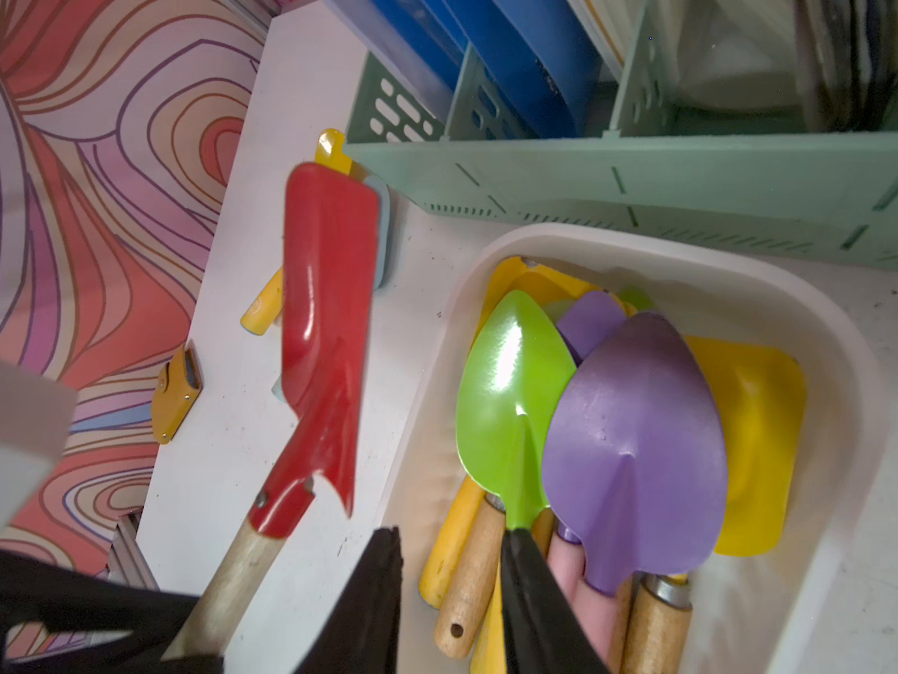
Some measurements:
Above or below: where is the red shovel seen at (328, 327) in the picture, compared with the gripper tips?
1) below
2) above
2

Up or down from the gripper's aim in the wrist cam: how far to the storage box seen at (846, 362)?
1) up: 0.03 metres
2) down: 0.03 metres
1

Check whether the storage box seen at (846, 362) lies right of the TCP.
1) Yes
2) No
1

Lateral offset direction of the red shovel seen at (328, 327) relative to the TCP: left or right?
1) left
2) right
1

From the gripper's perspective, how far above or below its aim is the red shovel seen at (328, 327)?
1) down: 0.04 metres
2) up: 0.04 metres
2

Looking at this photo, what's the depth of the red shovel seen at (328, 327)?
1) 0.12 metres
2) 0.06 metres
1

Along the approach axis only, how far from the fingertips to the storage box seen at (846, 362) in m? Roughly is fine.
0.04 metres

